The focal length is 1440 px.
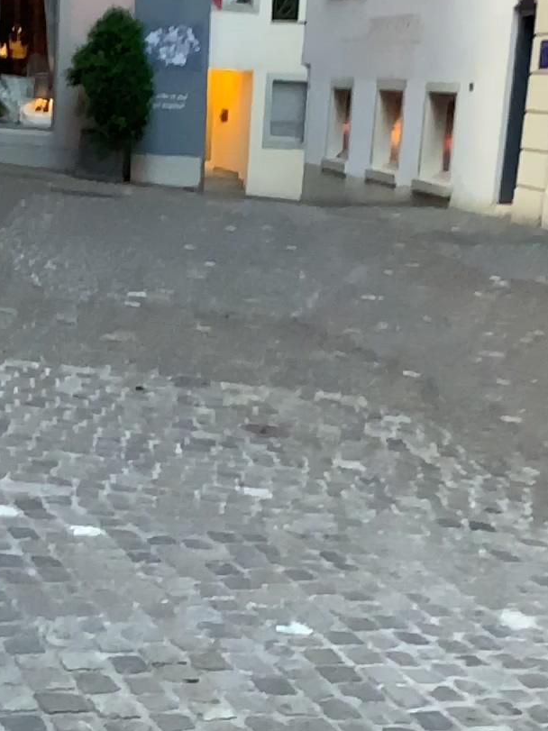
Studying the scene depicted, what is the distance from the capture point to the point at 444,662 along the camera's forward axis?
3.45m

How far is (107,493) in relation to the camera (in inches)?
171

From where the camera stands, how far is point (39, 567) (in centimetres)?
361

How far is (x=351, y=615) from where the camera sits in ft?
12.0
